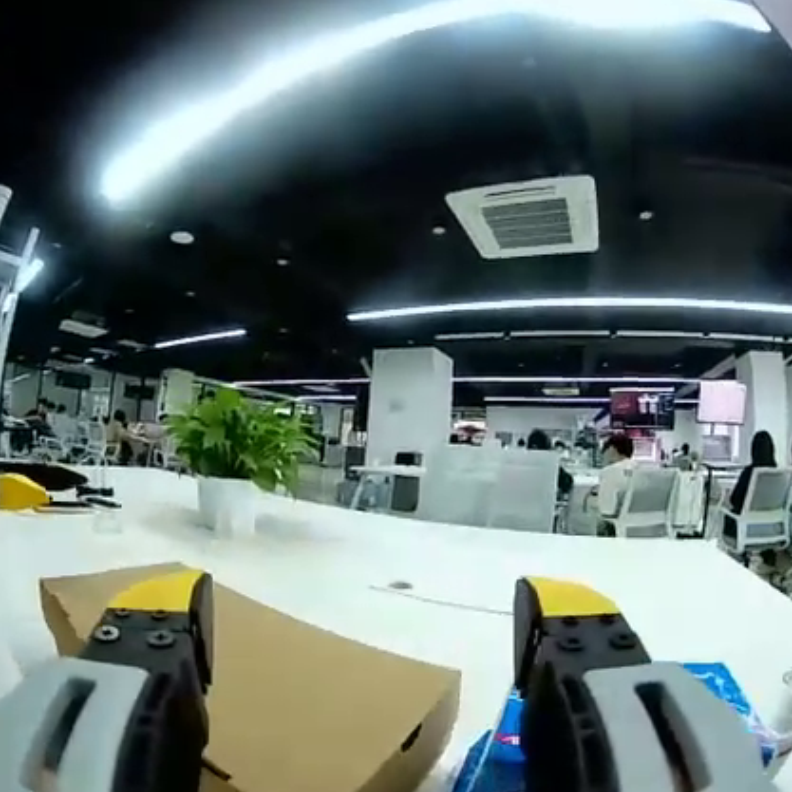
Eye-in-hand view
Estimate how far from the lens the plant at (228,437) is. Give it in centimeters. 83
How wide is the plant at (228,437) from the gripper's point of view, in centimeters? 17
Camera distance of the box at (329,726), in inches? 6
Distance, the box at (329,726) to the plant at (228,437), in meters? 0.74
